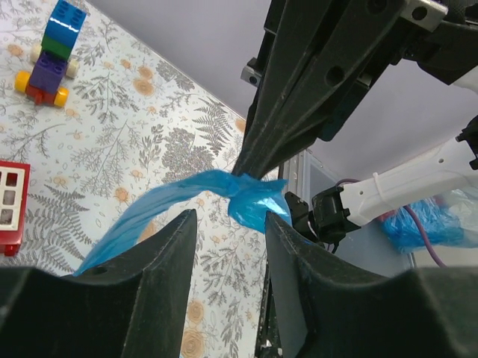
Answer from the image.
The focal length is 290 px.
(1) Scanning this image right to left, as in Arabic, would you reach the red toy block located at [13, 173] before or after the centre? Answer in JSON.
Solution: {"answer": "after"}
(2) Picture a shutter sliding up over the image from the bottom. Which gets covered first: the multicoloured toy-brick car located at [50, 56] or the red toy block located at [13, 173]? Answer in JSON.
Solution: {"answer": "the red toy block"}
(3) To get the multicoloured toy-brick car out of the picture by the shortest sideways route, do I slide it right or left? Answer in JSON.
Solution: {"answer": "left"}
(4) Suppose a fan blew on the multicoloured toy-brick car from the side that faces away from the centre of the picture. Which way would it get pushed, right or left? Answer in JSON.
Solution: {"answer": "right"}
